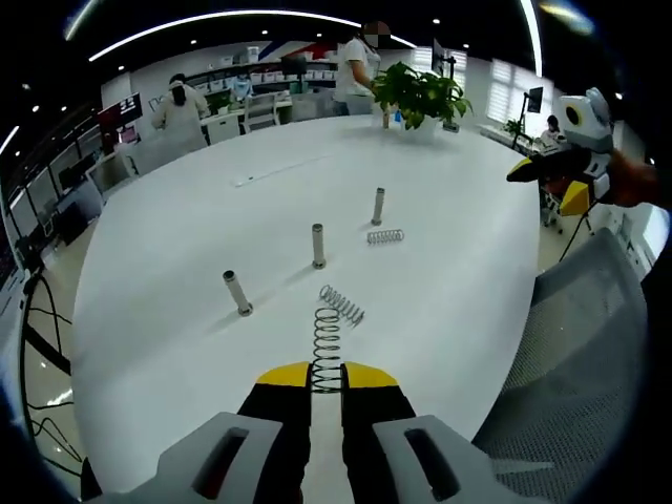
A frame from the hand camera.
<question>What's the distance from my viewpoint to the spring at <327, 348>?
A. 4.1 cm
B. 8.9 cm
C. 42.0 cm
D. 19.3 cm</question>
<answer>D</answer>
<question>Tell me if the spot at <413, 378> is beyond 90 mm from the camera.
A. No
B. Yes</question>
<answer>B</answer>
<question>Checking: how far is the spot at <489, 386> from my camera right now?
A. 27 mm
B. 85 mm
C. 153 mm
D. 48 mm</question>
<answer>C</answer>
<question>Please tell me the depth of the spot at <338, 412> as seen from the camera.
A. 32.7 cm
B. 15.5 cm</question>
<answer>B</answer>
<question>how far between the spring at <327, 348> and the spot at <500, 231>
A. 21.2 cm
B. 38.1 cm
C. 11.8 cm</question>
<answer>B</answer>
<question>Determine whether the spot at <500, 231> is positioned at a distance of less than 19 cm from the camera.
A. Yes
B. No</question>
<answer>B</answer>
